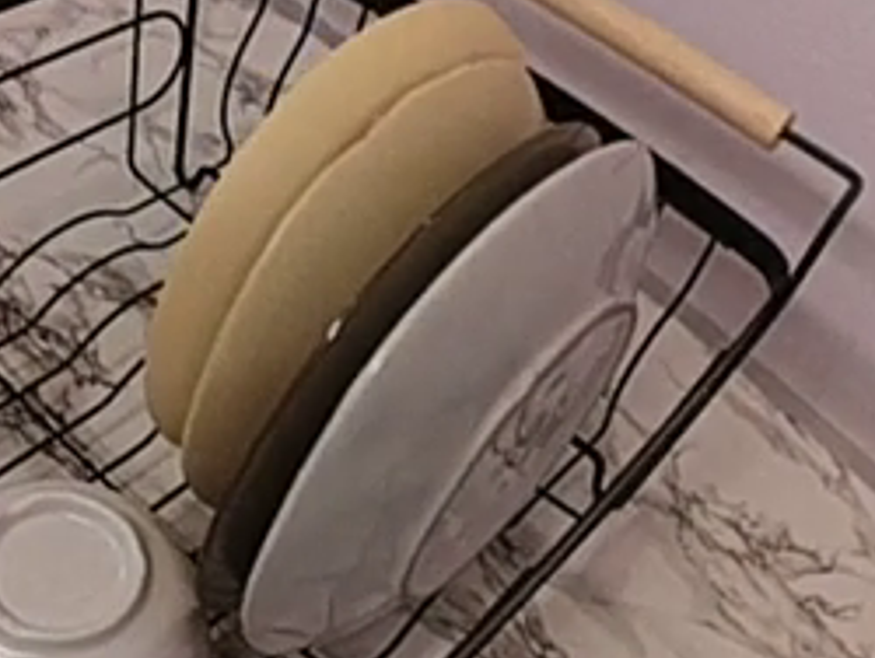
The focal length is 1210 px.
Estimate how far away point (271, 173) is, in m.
0.351
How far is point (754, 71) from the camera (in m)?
0.573
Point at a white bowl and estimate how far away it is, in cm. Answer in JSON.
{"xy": [54, 600], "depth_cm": 37.5}
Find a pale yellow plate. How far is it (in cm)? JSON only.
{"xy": [442, 33], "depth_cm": 37.4}
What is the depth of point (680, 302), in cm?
65.2
